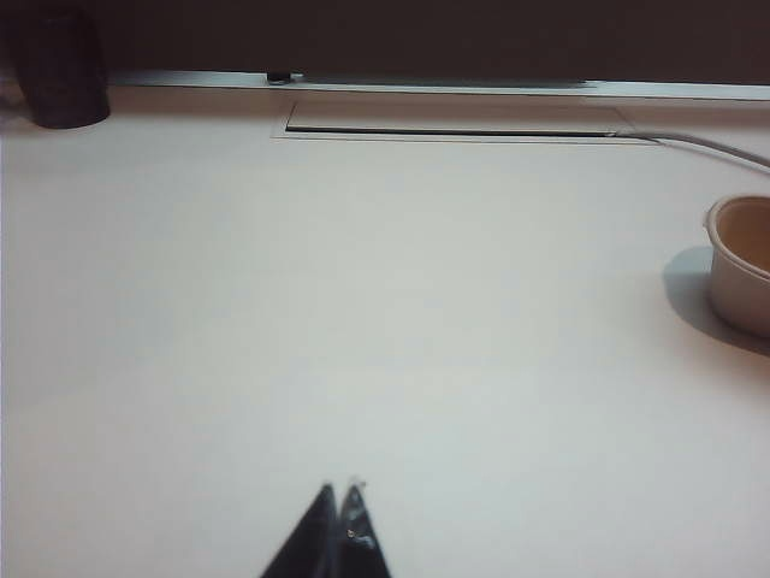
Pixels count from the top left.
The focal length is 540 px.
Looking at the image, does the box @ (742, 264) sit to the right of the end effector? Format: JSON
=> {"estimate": true}
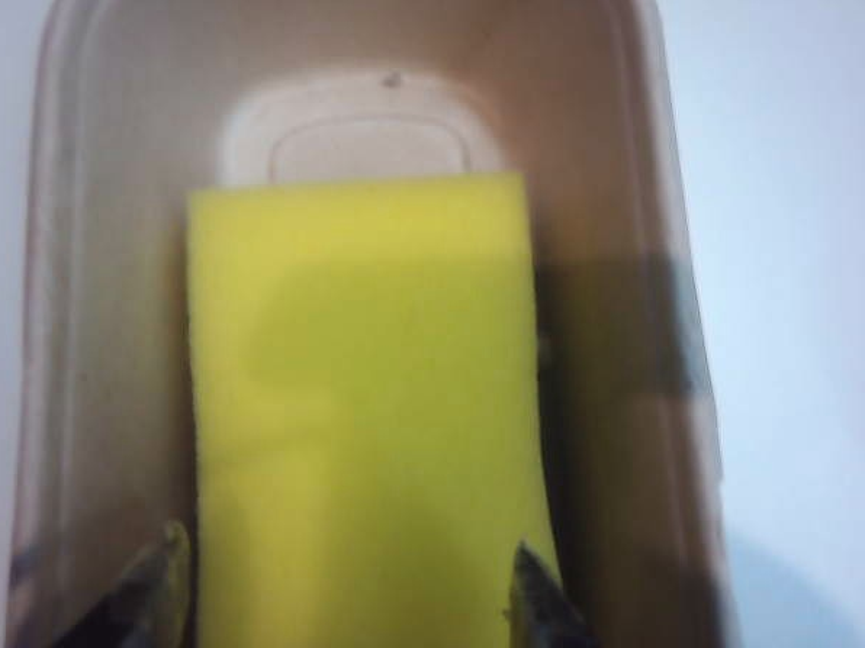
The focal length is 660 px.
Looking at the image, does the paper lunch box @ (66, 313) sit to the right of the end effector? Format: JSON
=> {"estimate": false}
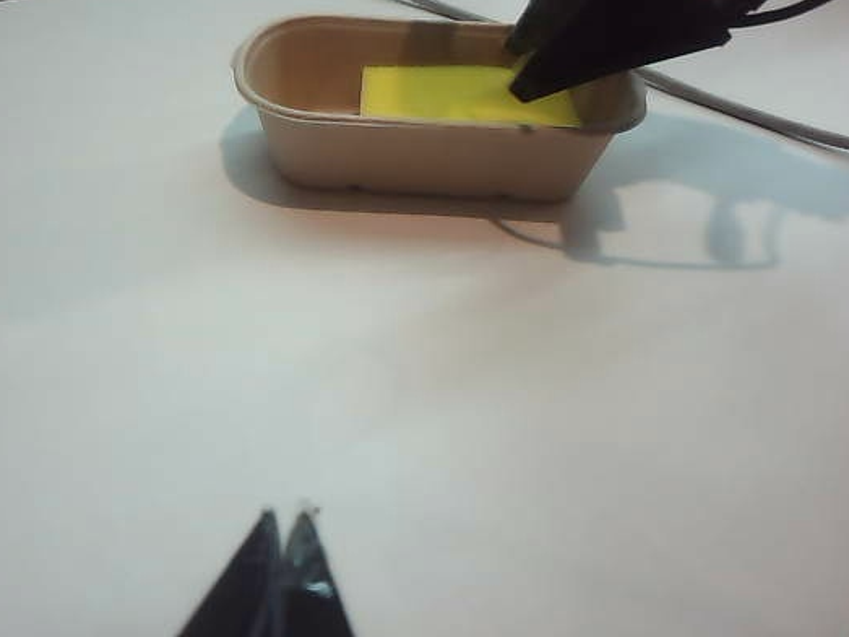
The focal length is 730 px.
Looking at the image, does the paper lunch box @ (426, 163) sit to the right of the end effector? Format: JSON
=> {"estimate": true}
